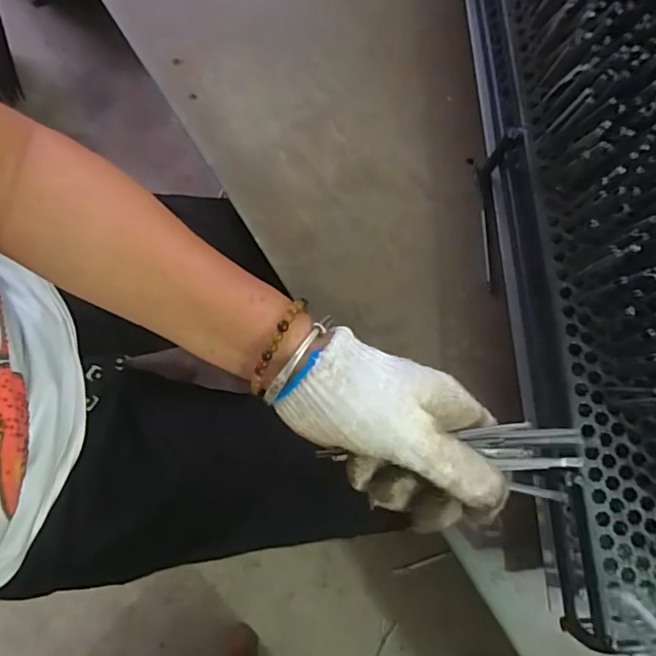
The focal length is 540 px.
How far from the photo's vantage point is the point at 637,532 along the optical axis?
30.8 centimetres

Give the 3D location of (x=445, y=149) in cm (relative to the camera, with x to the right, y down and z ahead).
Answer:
(9.7, -14.9, 44.0)

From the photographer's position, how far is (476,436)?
0.291 m

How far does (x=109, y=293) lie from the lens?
315 mm

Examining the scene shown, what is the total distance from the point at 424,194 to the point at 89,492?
358 millimetres

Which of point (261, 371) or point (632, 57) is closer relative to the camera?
point (261, 371)

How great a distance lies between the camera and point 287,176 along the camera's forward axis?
0.436 metres

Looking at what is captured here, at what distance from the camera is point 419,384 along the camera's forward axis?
28.0 centimetres

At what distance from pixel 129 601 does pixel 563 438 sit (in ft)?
2.802

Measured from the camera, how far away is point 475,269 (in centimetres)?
42.6

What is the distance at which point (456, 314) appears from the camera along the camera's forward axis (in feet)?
1.389

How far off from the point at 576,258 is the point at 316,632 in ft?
2.601

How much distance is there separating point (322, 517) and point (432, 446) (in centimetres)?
23.3

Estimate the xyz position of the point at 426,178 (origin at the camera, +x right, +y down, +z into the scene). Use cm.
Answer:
(8.1, -12.3, 43.6)

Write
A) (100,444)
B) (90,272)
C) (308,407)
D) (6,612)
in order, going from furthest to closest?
1. (6,612)
2. (100,444)
3. (90,272)
4. (308,407)

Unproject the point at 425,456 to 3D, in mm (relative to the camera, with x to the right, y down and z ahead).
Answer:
(48, 62, 272)

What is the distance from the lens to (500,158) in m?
0.390

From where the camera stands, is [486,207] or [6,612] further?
[6,612]

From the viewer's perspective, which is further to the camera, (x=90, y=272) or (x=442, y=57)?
(x=442, y=57)

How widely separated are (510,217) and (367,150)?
12.5cm

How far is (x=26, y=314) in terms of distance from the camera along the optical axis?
0.419 m

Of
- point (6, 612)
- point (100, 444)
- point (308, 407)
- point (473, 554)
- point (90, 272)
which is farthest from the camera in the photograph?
point (6, 612)

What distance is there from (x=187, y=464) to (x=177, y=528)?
0.163ft
